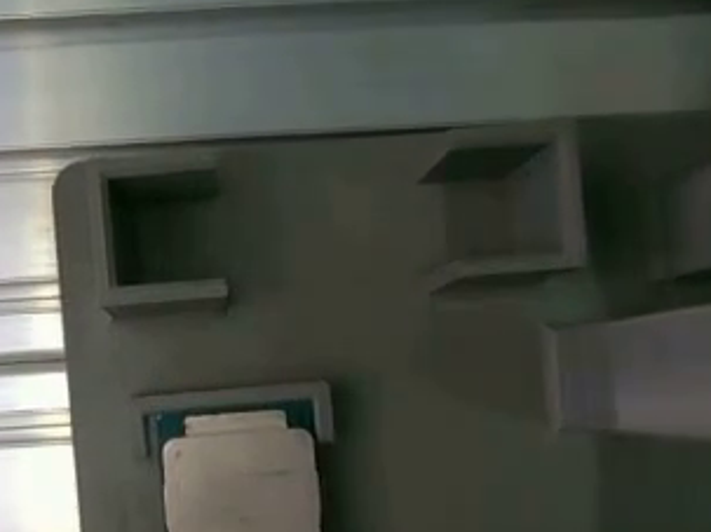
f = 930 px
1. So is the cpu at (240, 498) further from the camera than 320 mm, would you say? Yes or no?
No
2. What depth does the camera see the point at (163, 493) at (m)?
About 0.253 m
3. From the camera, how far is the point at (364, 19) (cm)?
About 29.8 cm
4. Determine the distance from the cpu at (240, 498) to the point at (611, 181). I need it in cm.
About 14.6 cm
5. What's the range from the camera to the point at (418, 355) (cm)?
About 28.0 cm
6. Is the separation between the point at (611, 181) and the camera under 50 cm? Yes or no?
Yes
